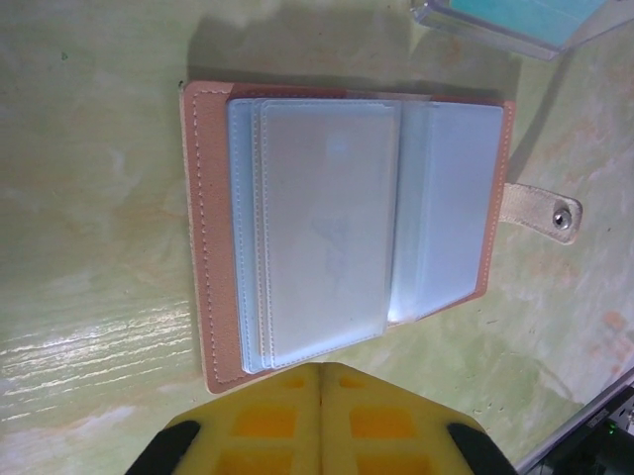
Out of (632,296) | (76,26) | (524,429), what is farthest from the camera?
(632,296)

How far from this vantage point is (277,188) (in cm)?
12.6

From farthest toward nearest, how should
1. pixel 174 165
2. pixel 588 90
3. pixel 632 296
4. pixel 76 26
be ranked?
1. pixel 632 296
2. pixel 588 90
3. pixel 174 165
4. pixel 76 26

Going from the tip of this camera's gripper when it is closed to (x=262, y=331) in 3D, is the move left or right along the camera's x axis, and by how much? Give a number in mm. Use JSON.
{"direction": "left", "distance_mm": 21}

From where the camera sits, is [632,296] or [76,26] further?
[632,296]

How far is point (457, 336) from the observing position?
0.228 m

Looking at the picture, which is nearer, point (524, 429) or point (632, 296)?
point (524, 429)

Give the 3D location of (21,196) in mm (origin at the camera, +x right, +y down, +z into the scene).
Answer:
(-76, -10, 99)

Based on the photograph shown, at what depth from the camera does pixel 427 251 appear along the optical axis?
0.171 meters

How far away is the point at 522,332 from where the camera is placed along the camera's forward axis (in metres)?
0.274

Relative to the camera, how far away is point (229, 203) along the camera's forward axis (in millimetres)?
122

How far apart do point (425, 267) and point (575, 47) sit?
0.162 m

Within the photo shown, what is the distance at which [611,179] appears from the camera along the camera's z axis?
290 millimetres

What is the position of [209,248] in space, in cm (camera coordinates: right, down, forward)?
(-3.4, 0.4, 12.5)

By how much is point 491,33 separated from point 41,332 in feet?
0.682

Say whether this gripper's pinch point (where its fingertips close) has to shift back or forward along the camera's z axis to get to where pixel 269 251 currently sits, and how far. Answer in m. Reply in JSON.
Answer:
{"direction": "forward", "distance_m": 0.036}

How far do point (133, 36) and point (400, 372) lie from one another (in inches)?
7.40

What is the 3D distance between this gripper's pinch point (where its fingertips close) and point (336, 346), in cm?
6.4

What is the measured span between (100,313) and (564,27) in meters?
0.228

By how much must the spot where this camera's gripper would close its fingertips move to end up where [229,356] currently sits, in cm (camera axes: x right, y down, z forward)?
(-3.2, 1.3, 4.4)

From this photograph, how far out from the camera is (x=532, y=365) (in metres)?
0.299

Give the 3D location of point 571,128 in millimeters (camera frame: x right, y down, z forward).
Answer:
(157, -67, 238)

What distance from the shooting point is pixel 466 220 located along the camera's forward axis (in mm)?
180

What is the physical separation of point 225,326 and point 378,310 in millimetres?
64

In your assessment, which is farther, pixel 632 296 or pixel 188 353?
pixel 632 296

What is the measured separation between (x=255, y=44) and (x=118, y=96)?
4.4 cm

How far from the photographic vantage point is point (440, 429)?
6.2cm
